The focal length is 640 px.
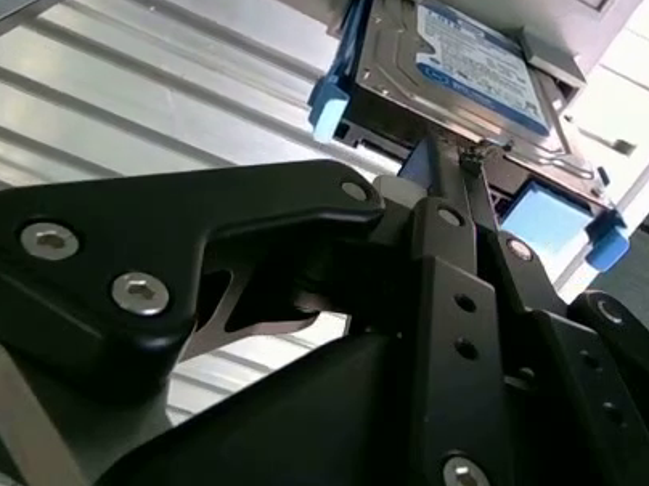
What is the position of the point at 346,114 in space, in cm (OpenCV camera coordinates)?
(0.7, -4.1, 20.2)

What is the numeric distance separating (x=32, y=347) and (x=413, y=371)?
0.143 feet

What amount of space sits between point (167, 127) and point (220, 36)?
6.9 centimetres

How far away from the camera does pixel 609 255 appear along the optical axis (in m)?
0.210

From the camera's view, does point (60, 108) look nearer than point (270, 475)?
No

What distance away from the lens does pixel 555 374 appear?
0.286ft

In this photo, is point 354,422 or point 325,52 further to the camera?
point 325,52

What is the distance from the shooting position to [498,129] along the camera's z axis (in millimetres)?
213

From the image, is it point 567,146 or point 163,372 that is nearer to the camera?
point 163,372

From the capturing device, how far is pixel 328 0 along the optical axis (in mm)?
327

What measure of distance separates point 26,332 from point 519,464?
0.197 ft

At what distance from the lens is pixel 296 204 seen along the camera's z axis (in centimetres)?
10.3

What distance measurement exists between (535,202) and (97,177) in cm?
30.1

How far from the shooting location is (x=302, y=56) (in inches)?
13.87

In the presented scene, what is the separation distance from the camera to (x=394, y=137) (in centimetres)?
20.6

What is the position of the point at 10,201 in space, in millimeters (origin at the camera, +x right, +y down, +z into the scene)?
(-38, -5, 81)

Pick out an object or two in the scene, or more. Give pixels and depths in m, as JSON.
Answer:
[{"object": "disk", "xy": [458, 72], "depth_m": 0.240}]

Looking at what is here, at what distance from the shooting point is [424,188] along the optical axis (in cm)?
13.7
